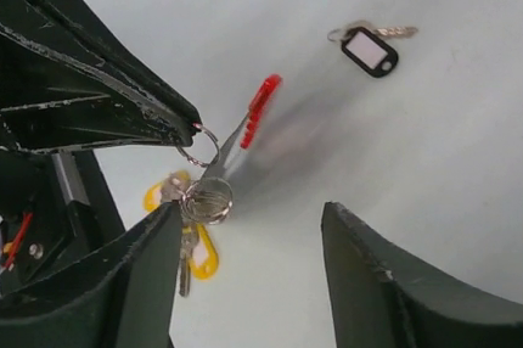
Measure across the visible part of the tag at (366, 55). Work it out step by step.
Actual size ≈ 2.1 cm
Edge pixels: (359, 65), (380, 39)
Size in pixels = √((380 − 359)² + (65 − 39)²) = 33 px
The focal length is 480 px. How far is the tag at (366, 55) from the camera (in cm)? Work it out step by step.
Distance = focal length × actual size ÷ size in pixels = 480 × 2.1 ÷ 33 = 30.5 cm
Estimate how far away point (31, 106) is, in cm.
19.3
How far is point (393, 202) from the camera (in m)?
0.26
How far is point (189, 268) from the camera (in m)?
0.33
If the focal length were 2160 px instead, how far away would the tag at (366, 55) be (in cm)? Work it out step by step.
Distance = focal length × actual size ÷ size in pixels = 2160 × 2.1 ÷ 33 = 137.5 cm
